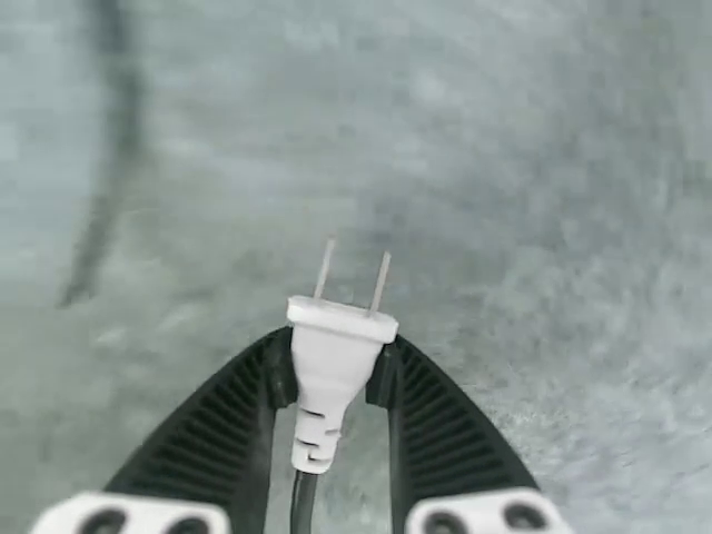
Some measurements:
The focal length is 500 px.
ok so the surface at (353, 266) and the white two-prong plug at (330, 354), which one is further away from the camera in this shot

The surface at (353, 266), I'd say.

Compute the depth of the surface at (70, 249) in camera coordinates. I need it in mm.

It's 142 millimetres away.

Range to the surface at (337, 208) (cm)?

I'd estimate 14.8 centimetres.

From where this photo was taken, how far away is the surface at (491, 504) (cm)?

The surface at (491, 504) sits about 7.4 centimetres away.

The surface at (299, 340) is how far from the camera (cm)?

The depth is 11.4 centimetres.

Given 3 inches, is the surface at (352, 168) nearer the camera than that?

no

